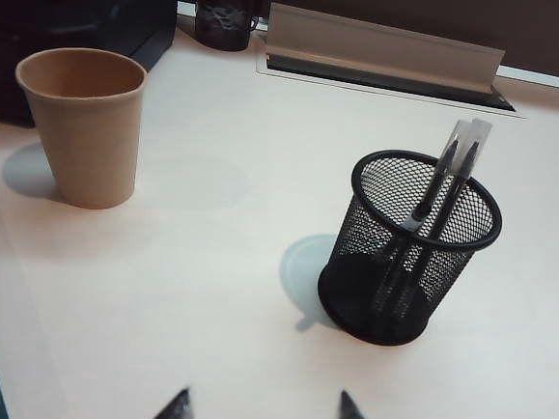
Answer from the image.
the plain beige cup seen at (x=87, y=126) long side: 4 in
